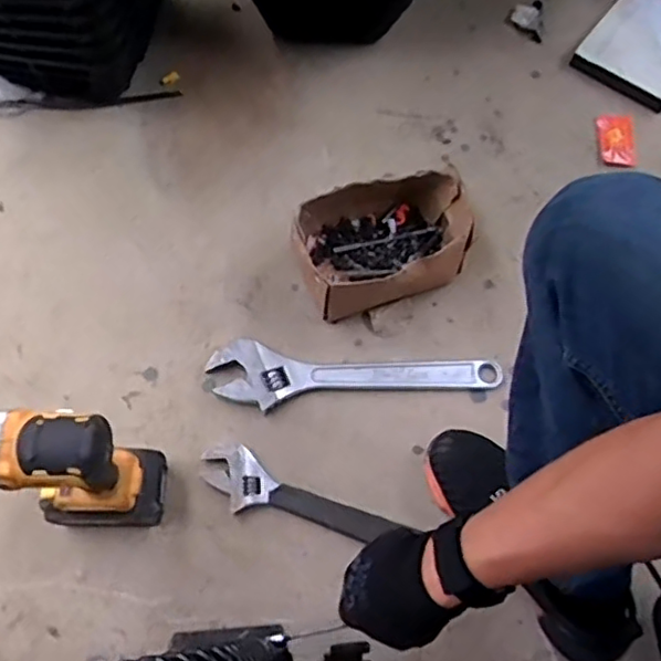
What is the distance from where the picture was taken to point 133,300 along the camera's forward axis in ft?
2.799

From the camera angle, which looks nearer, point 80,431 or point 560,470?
point 560,470

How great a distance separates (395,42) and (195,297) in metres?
0.541

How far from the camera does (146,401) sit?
800 millimetres

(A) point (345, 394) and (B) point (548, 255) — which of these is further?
(A) point (345, 394)

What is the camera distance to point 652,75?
39.78 inches

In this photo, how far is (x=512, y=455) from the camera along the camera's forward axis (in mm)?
628

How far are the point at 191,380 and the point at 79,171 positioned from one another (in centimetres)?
35.2

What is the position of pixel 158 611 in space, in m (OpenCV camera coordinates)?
(-0.186, 0.303, 0.719)

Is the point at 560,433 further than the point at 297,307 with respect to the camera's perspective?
No

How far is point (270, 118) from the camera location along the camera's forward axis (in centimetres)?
96.8

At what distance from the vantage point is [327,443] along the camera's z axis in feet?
2.596

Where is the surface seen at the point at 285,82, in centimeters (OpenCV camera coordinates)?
(-6.8, -37.9, 99.1)

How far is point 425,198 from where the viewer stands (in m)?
0.885

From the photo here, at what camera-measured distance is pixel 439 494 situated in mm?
762

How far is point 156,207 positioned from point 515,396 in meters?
0.551

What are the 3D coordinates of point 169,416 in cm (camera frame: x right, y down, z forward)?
(-19.4, 10.3, 79.5)

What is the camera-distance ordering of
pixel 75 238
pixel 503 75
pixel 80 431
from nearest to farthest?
pixel 80 431
pixel 75 238
pixel 503 75

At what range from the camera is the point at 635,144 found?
0.975 m

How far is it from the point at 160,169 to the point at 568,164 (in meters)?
0.590

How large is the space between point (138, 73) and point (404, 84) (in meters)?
0.406

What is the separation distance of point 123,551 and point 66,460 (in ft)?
0.875

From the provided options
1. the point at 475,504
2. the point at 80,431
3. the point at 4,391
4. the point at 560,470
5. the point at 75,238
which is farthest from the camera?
the point at 75,238
